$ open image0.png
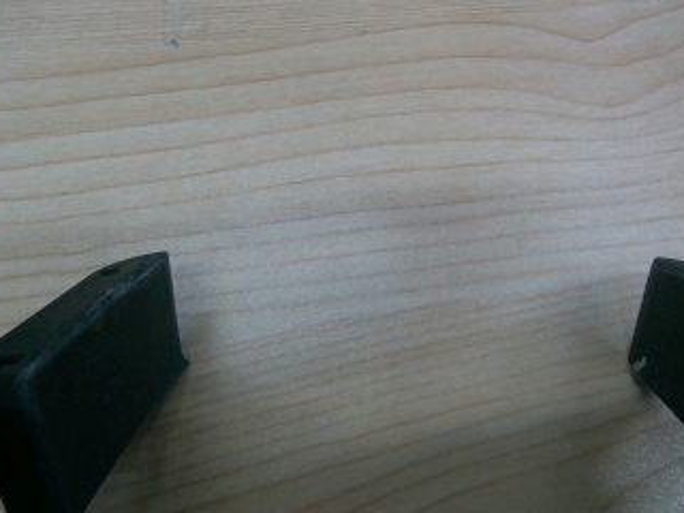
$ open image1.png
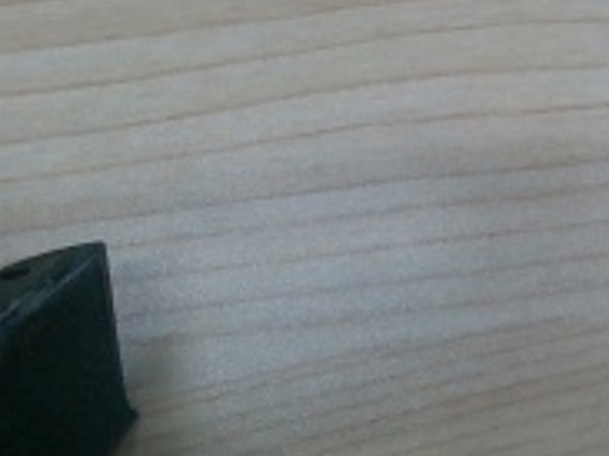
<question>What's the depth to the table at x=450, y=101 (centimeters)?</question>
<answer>11 cm</answer>
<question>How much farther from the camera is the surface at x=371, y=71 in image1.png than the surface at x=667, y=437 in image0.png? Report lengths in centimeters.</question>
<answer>3 cm</answer>
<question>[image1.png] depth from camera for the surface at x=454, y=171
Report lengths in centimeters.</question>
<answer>11 cm</answer>
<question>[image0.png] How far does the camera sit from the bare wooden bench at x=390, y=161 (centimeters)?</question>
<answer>11 cm</answer>
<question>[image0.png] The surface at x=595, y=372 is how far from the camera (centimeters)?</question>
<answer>9 cm</answer>
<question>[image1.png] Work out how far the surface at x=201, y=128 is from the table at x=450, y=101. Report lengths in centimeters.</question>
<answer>4 cm</answer>
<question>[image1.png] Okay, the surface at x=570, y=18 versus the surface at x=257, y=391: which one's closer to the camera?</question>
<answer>The surface at x=257, y=391</answer>
